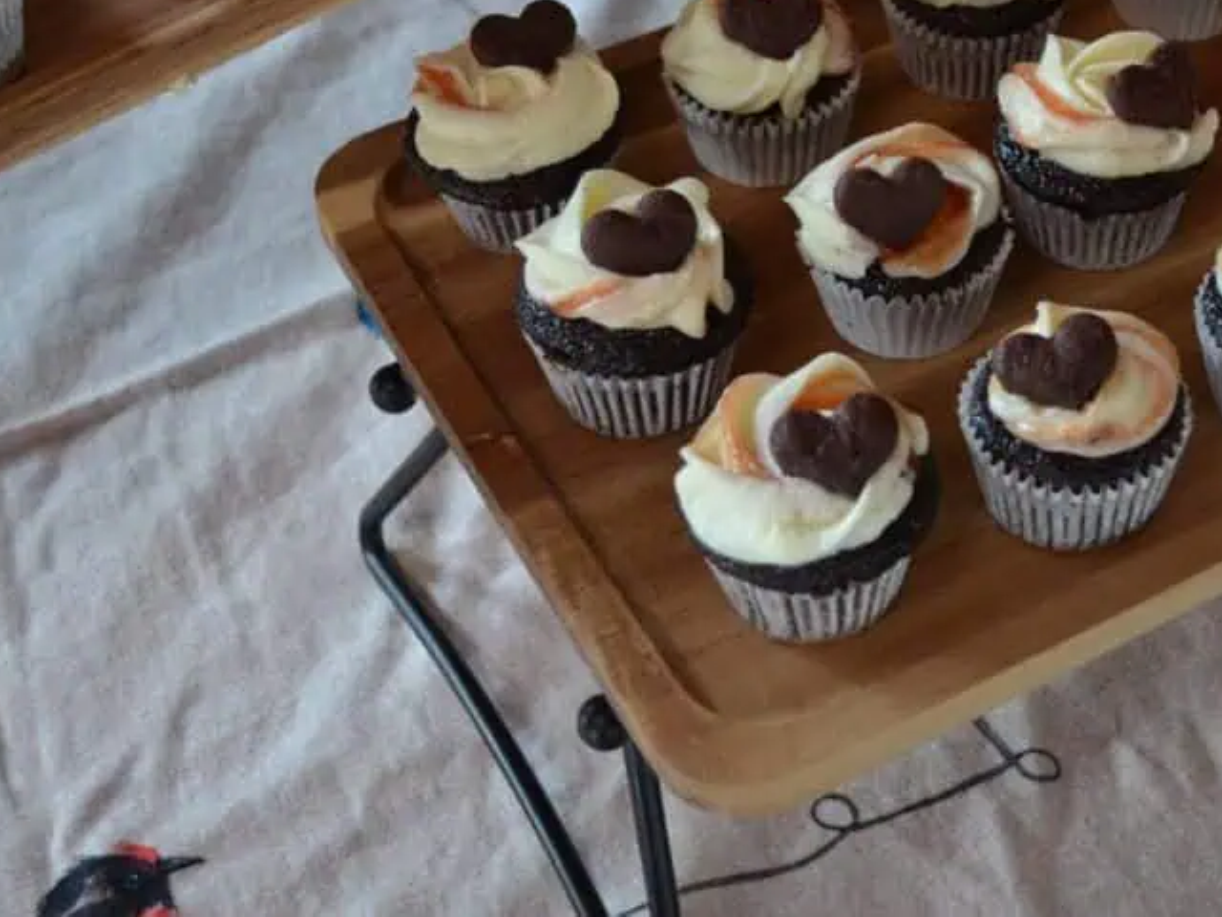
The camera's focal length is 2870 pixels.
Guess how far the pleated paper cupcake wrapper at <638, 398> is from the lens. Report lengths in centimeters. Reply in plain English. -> The camera sees the pleated paper cupcake wrapper at <638, 398> at a depth of 56.2 cm.
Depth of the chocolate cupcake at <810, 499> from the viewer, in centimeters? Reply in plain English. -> The distance from the camera to the chocolate cupcake at <810, 499> is 52.5 cm.
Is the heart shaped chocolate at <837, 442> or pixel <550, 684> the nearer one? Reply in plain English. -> Comparing how far the heart shaped chocolate at <837, 442> and pixel <550, 684> are from the camera, the nearer is the heart shaped chocolate at <837, 442>.
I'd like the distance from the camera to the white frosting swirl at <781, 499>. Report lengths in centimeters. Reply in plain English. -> From the viewpoint of this photo, the white frosting swirl at <781, 499> is 52.5 cm away.
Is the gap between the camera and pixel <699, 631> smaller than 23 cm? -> no
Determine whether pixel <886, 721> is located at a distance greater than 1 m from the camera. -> no
